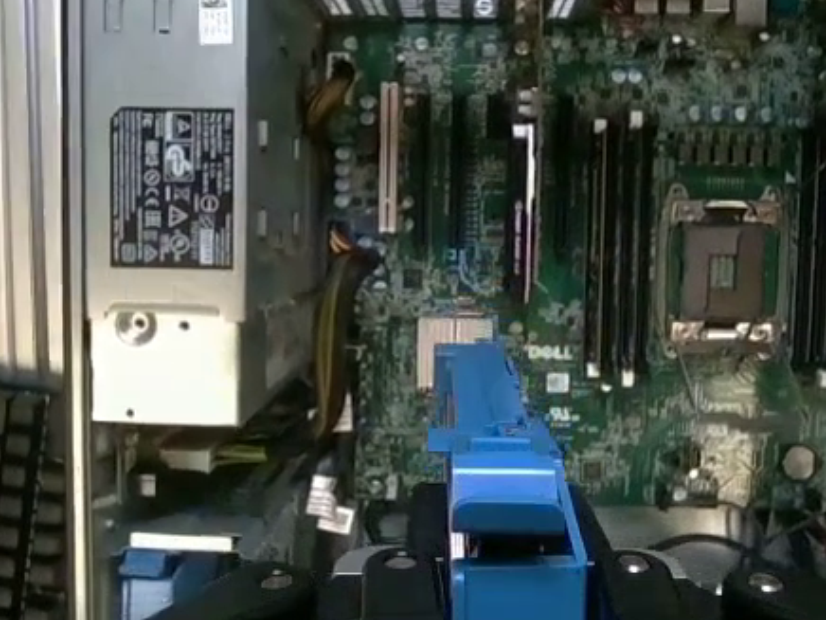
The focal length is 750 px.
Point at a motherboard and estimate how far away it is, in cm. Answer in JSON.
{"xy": [652, 220], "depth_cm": 43.9}
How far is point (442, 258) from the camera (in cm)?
44.7
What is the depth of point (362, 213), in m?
0.444
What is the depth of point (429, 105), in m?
0.436
